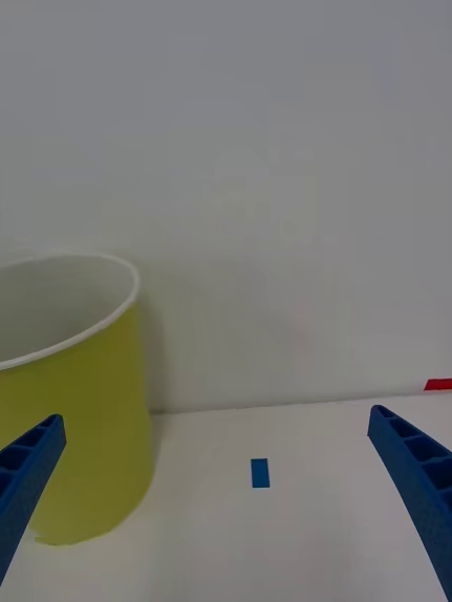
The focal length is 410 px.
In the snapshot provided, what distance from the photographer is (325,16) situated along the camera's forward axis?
34.4 centimetres

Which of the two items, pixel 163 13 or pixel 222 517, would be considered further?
pixel 222 517

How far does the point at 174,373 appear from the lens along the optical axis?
514 millimetres

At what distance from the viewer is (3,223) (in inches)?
16.75

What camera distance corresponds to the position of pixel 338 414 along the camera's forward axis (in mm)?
517

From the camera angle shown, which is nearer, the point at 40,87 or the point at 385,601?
the point at 385,601

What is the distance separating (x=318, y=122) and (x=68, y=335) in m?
0.343

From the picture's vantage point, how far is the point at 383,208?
1.381 feet

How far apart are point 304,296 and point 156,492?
0.873 ft

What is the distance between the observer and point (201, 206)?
0.418 m

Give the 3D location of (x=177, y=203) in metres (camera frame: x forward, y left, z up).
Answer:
(0.417, 0.049, 0.098)

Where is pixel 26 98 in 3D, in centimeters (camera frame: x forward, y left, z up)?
(37.0, 18.2, 18.6)

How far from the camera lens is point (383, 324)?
488mm

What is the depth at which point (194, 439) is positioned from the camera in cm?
49.3

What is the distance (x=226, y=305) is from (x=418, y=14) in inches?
12.49

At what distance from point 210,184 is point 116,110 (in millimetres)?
108

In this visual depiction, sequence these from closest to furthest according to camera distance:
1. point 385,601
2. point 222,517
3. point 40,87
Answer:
1. point 385,601
2. point 40,87
3. point 222,517
